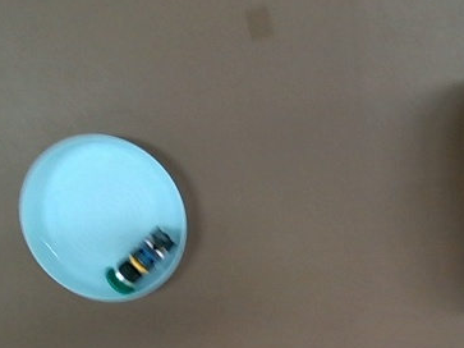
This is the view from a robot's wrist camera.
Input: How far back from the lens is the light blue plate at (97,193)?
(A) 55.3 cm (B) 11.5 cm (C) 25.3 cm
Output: (A) 55.3 cm
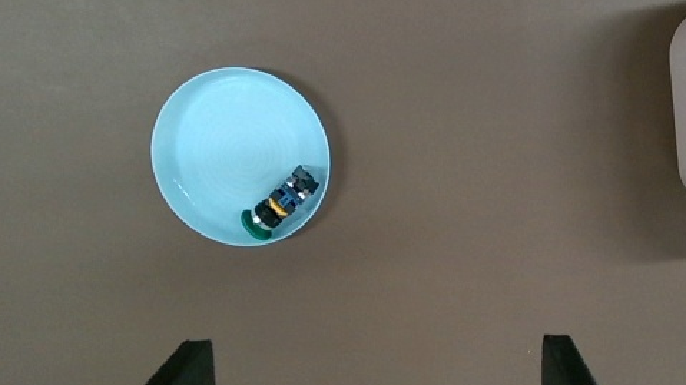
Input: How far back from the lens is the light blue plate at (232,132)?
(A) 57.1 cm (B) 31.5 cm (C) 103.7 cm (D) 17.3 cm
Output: (A) 57.1 cm
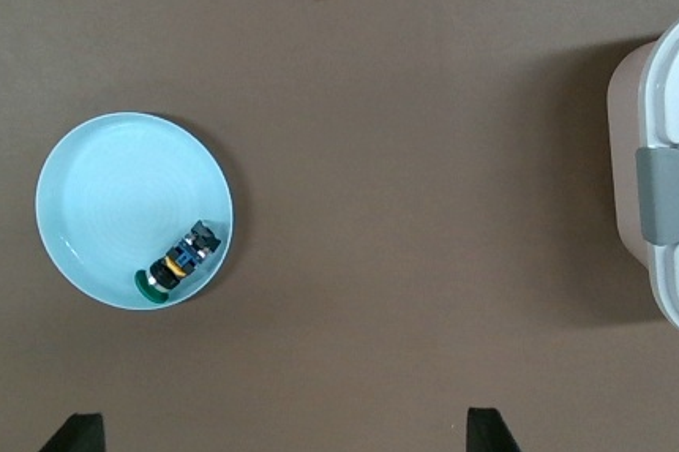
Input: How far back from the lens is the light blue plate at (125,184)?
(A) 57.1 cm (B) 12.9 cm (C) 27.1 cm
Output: (A) 57.1 cm
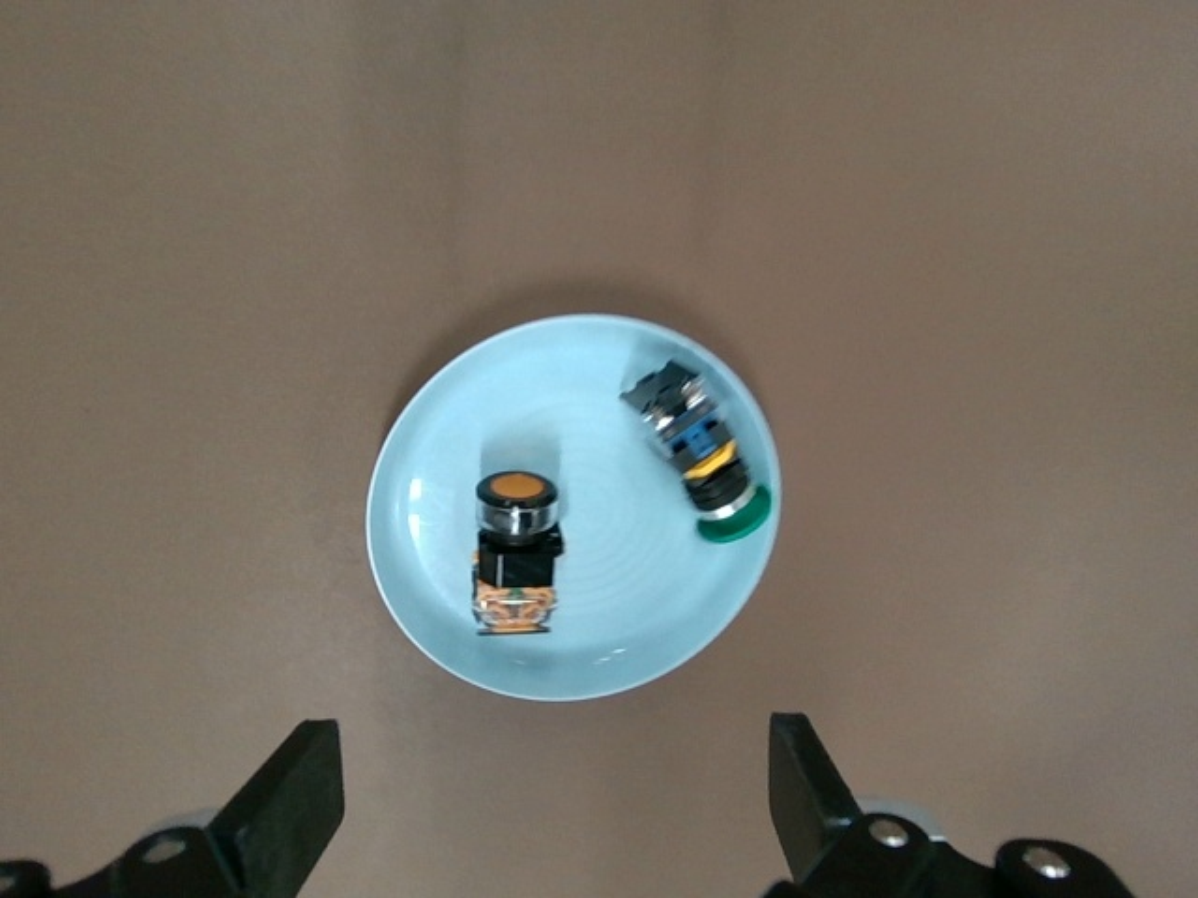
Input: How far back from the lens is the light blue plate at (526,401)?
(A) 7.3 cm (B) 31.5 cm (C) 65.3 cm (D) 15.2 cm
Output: (B) 31.5 cm
